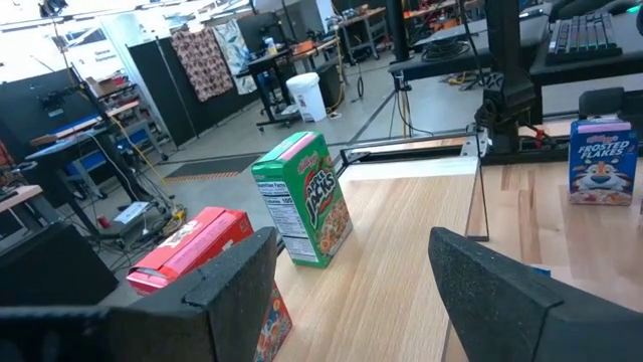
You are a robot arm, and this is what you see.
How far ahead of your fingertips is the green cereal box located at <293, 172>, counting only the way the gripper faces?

About 18.4 centimeters, forward only.

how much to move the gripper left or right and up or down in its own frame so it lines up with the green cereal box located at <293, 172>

Go 3.8 centimeters to the left and 3.5 centimeters down.

